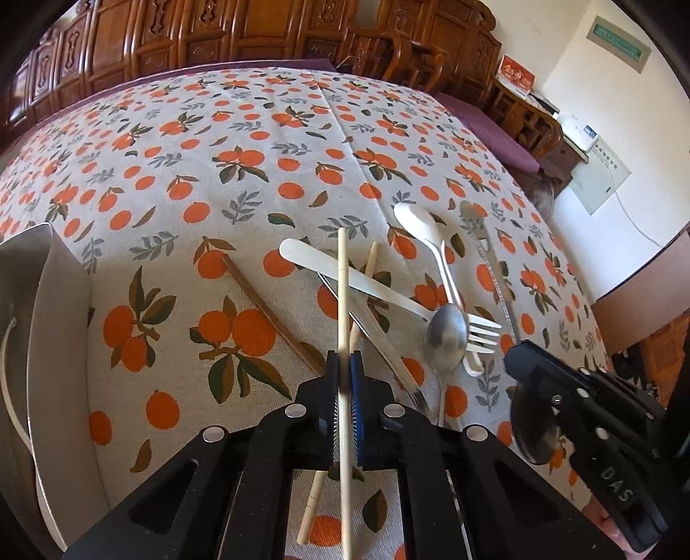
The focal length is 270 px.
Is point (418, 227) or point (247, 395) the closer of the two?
point (247, 395)

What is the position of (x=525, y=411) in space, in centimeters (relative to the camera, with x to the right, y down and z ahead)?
(9.2, 6.0, 10.1)

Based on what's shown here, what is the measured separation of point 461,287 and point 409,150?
191mm

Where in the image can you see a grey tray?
(56, 345)

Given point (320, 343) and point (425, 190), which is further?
point (425, 190)

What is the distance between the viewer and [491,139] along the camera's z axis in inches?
27.37

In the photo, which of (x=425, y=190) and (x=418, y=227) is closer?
(x=418, y=227)

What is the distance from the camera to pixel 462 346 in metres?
0.153

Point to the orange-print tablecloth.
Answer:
(259,142)

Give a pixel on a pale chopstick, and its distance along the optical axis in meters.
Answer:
[343, 302], 0.137 meters

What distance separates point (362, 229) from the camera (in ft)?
0.644

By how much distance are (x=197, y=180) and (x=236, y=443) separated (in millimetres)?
202

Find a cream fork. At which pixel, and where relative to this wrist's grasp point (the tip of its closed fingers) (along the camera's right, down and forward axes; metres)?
[388, 293], offset (0.027, -0.034, 0.028)

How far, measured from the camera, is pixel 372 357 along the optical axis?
5.91 inches

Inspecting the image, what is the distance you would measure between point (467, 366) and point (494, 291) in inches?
3.26

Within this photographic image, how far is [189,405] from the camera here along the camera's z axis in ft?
0.367

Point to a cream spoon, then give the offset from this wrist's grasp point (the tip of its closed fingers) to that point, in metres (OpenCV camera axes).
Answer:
(425,233), offset (0.061, -0.080, 0.059)

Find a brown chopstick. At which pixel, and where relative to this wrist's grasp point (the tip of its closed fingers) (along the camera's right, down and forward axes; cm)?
(268, 310), offset (-4.4, -2.5, 1.8)

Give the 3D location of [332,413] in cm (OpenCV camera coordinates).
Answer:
(-0.4, 3.9, 8.0)

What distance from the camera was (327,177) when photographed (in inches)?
8.58

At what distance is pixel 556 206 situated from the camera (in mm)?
1237

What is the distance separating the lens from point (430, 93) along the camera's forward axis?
1.812ft

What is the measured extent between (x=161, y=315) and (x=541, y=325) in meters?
0.308
